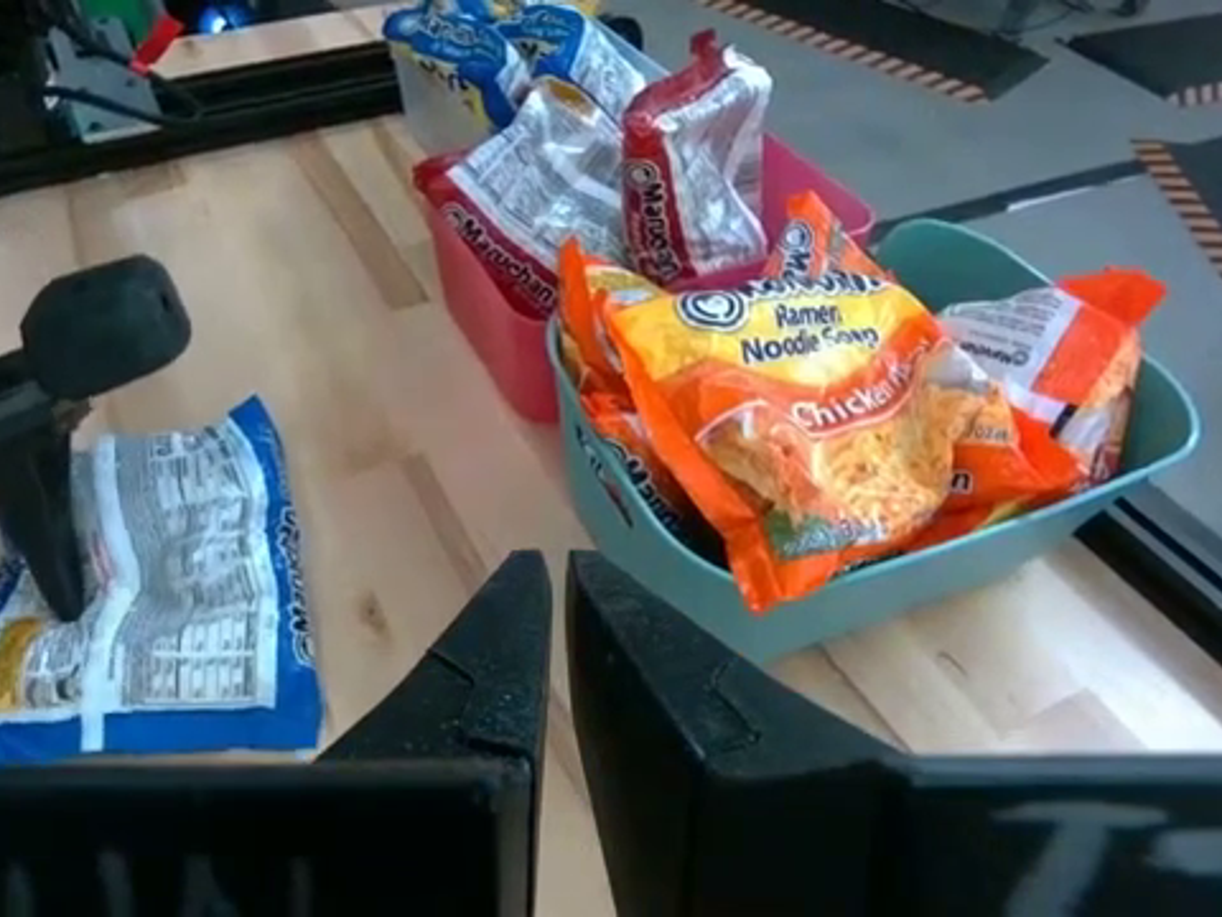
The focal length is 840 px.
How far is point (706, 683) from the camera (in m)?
0.071
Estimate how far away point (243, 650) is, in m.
0.289
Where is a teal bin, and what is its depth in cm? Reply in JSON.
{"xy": [948, 263], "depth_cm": 35.1}
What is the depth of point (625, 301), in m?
0.289
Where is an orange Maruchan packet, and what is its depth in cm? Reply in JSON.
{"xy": [808, 390], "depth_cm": 27.5}
